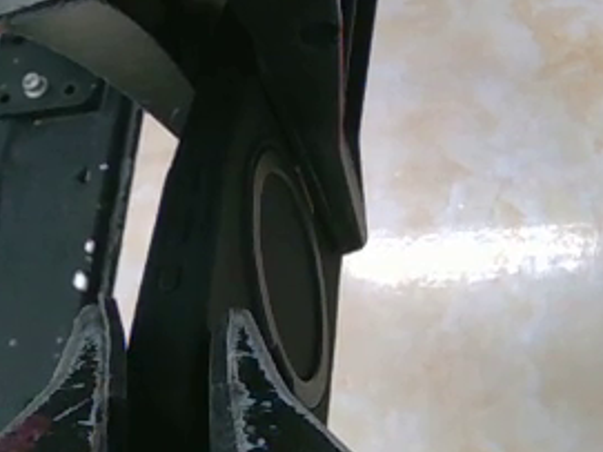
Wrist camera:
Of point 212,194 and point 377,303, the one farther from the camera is point 377,303.
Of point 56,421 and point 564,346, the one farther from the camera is point 564,346.
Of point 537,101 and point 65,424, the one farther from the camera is point 537,101.
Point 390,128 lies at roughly 44.4 cm from the camera.
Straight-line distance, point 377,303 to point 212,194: 23.9 cm.
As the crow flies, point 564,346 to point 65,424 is 30.8 cm.
